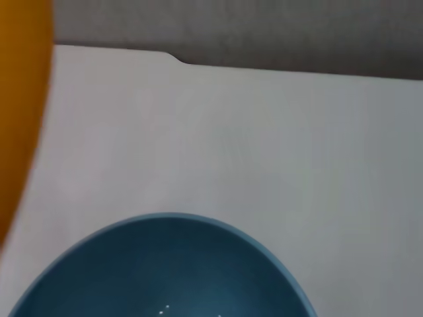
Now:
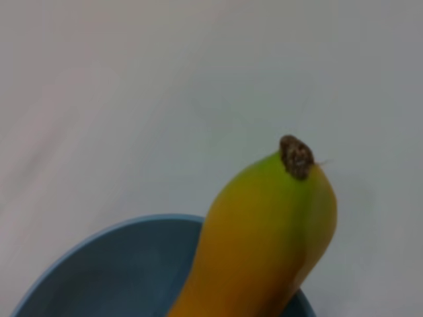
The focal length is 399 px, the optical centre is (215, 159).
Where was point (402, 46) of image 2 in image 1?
[368, 130]
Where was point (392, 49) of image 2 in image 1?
[359, 132]
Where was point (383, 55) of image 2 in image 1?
[351, 137]
